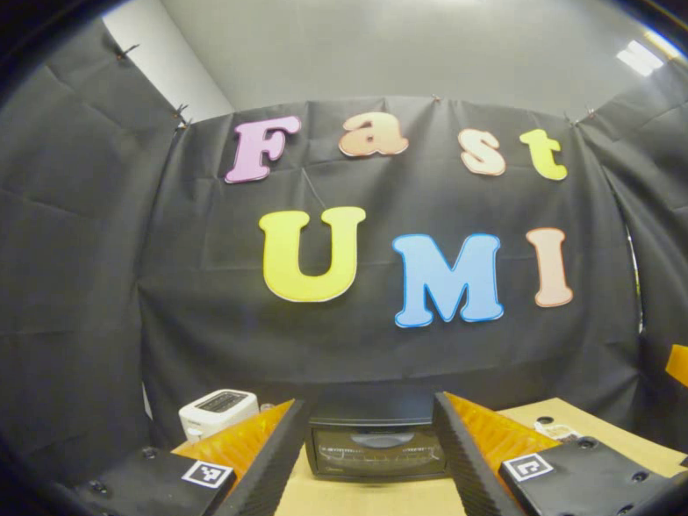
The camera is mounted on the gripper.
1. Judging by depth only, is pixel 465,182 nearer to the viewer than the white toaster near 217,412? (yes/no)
No.
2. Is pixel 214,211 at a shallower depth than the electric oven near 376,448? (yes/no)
No.
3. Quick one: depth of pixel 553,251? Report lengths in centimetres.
Approx. 84.0 cm.
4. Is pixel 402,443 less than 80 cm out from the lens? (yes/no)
Yes.
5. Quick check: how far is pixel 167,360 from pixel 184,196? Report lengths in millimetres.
Approx. 704 mm.
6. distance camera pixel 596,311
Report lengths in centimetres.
Approx. 75.3 cm.
